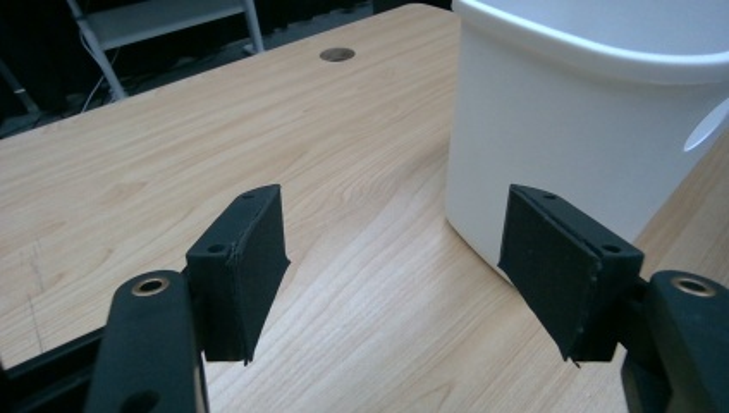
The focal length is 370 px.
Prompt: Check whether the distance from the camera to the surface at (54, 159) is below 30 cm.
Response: no

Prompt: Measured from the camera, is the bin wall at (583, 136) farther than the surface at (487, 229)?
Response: no

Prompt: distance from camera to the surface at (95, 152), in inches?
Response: 14.6 in

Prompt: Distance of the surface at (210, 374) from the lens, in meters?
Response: 0.207 m

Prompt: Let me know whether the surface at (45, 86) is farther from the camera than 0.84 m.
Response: yes

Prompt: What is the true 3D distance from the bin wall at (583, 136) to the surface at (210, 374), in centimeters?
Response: 22.1 cm

